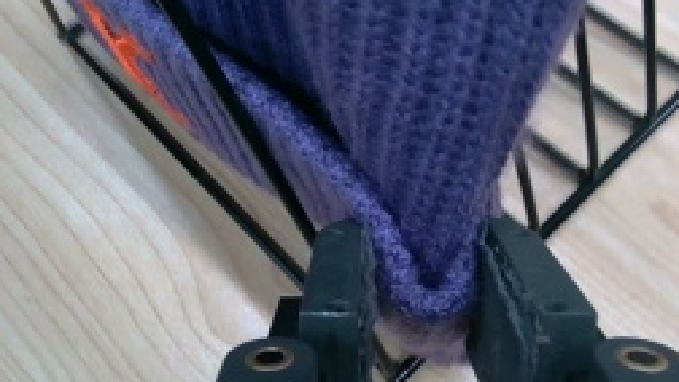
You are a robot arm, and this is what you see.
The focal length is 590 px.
[request] Please give distance of the spot at x=621, y=9 from the spot at x=292, y=375. (in m) Use a full sentence.
[reply] The spot at x=292, y=375 lies at a distance from the spot at x=621, y=9 of about 0.23m.
[request] Please give distance of the spot at x=650, y=12 from the spot at x=1, y=264. (in m) Use a full sentence.
[reply] The spot at x=1, y=264 lies at a distance from the spot at x=650, y=12 of about 0.22m.
[request] Please give distance of the spot at x=28, y=310 from the spot at x=332, y=308. (in m) Use a full sentence.
[reply] The spot at x=332, y=308 lies at a distance from the spot at x=28, y=310 of about 0.16m.
